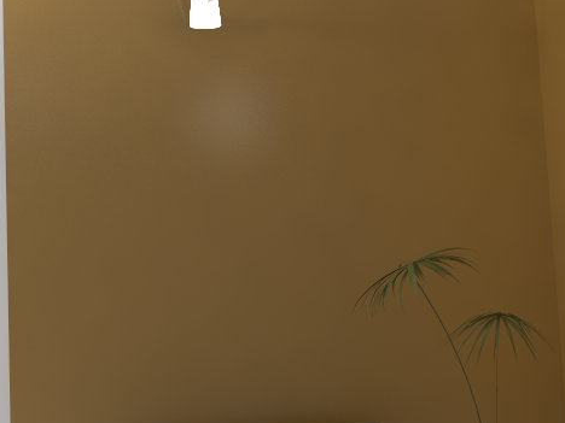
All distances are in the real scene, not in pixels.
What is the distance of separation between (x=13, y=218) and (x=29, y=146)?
0.54 metres

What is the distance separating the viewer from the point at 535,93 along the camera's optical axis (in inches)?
320

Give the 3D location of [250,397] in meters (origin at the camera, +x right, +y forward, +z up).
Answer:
(-0.22, 7.98, -1.35)

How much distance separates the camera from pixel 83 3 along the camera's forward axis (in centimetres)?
809

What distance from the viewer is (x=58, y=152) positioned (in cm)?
803

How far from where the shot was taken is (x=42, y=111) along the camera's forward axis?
8.04m

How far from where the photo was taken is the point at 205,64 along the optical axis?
8084 mm

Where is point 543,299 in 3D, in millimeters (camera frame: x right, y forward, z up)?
(1984, 8060, -673)

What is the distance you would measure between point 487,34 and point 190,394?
351 centimetres

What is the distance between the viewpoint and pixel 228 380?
7976mm

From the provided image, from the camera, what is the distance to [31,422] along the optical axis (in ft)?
26.0

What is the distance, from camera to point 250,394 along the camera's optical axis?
7.98 metres

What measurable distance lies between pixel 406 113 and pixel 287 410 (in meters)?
2.37

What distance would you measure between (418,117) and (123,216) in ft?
7.60

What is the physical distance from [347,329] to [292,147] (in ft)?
4.65

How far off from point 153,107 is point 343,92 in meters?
1.42

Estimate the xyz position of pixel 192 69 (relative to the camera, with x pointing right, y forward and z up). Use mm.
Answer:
(-672, 8082, 1072)

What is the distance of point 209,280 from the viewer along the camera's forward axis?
8.01m
